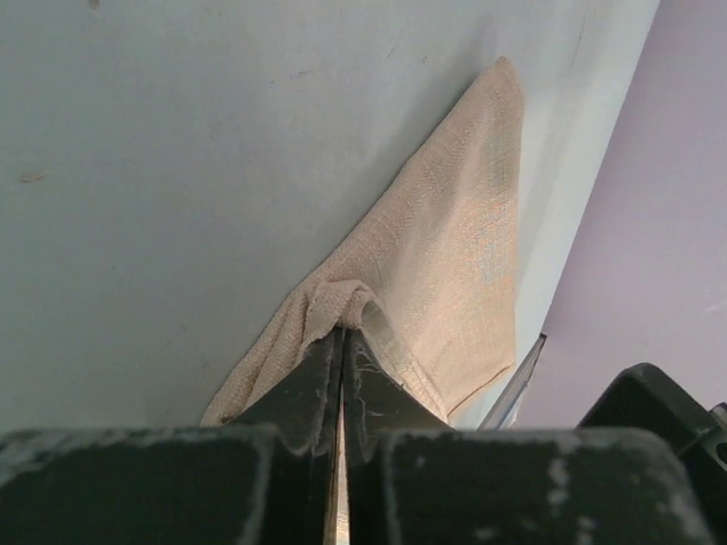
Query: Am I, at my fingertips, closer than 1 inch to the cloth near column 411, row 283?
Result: no
